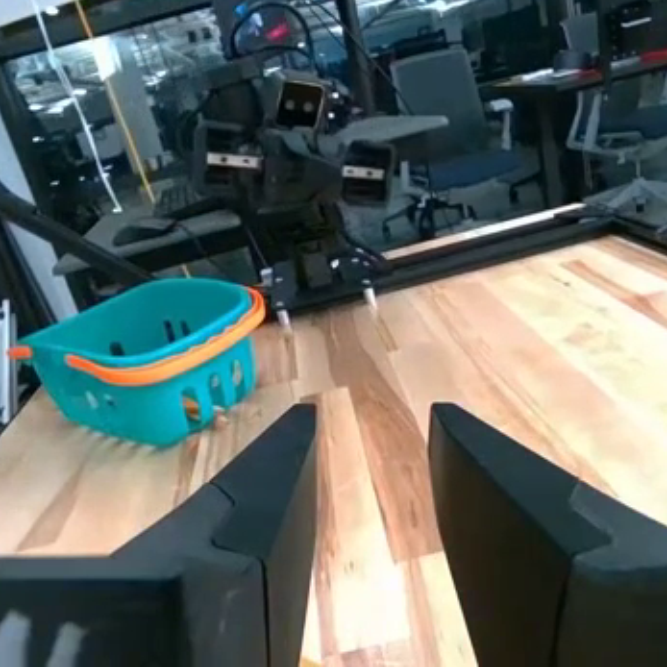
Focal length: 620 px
Is the separation between the basket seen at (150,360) and the tool tip below 81 cm? (yes/no)
Yes

